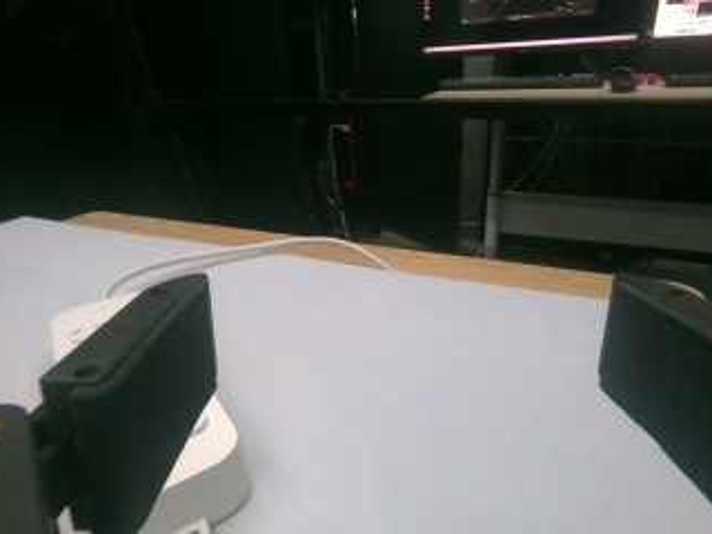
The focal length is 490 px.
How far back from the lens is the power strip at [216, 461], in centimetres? 20.4 centimetres
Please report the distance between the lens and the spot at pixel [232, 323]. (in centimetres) 37.5 centimetres
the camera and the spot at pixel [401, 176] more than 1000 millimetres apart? yep
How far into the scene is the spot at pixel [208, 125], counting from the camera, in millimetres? 1620 millimetres
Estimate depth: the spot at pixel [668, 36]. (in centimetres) 130.8 centimetres
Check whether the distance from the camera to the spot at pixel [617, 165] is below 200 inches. yep
